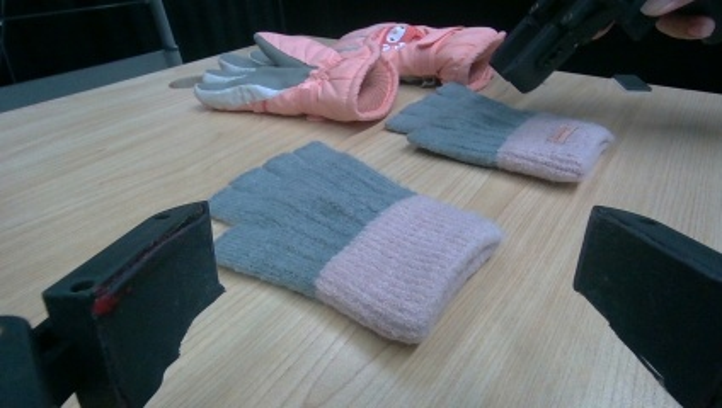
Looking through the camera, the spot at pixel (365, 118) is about 12in away.
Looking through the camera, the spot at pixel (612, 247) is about 3in away.
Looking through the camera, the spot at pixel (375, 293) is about 6in away.
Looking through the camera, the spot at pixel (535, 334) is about 6in away.
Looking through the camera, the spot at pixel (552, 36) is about 9in away.
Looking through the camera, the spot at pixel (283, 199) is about 8in away.
